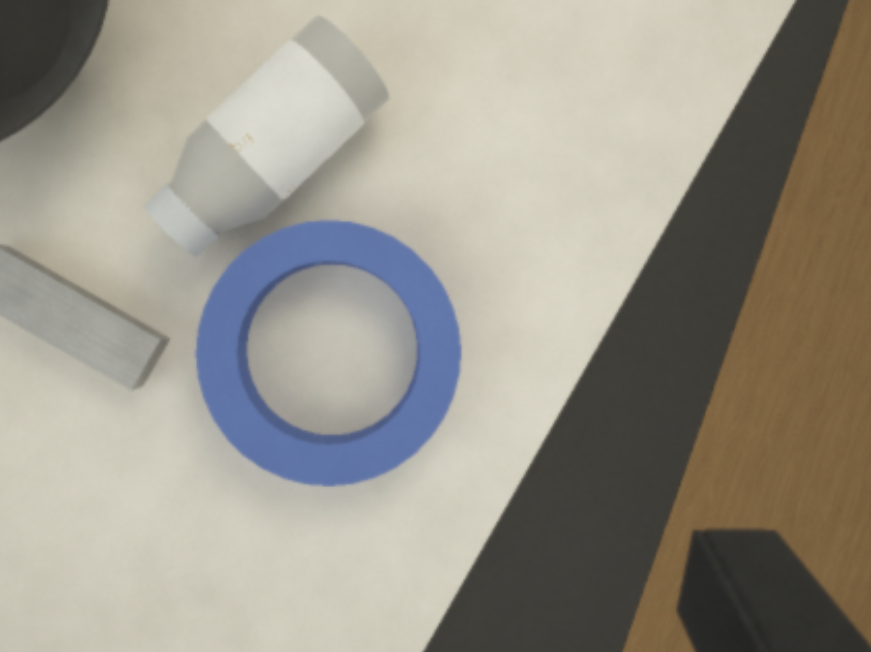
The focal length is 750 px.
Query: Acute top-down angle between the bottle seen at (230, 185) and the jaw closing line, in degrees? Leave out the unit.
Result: 44
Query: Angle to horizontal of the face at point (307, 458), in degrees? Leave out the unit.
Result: 0
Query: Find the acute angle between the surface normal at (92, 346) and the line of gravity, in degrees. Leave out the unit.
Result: 0
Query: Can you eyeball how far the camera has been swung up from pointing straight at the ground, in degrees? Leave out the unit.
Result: 5
